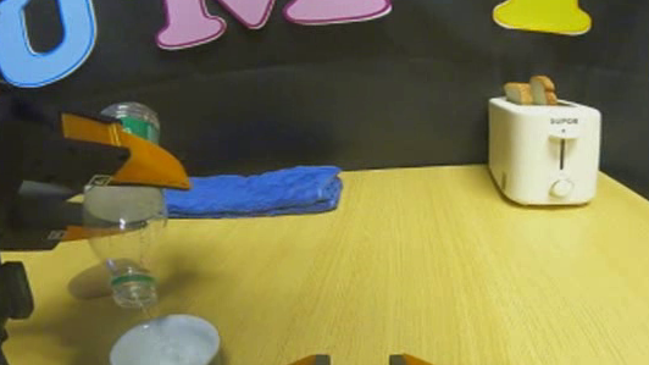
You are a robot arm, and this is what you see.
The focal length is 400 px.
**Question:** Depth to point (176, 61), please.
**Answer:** I'd estimate 65.3 cm.

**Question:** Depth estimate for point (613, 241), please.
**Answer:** Roughly 37.8 cm.

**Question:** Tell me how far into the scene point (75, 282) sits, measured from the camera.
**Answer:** The depth is 44.9 cm.

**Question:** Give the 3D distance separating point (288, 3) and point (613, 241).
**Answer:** Around 62.2 cm, point to point.

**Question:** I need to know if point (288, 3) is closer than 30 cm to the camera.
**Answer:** No.

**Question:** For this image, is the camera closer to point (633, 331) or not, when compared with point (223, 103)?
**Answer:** Yes.

